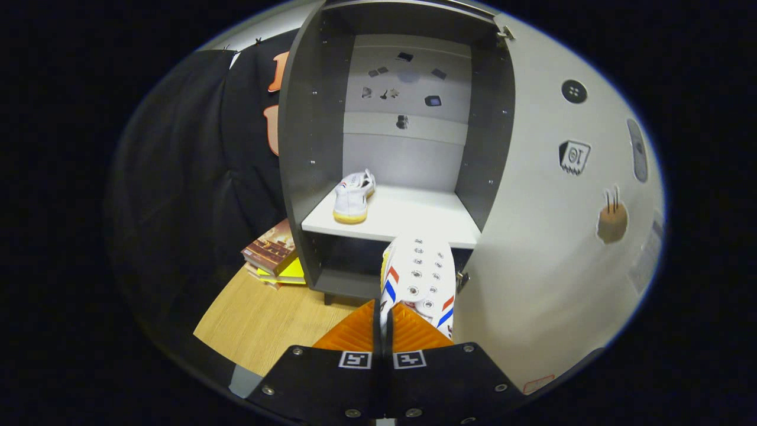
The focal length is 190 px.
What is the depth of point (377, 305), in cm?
13.5
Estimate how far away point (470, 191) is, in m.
0.44
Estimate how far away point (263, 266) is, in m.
0.49
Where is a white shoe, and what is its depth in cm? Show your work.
Pixel: (356, 188)
Edges: (336, 194), (369, 197)
Span in the image = sqrt((369 - 336)^2 + (197 - 194)^2) = 33 px
Physical span ≈ 7.1 cm
Distance = focal length * physical span / span in the image = 190 * 7.1 / 33 = 40.9 cm
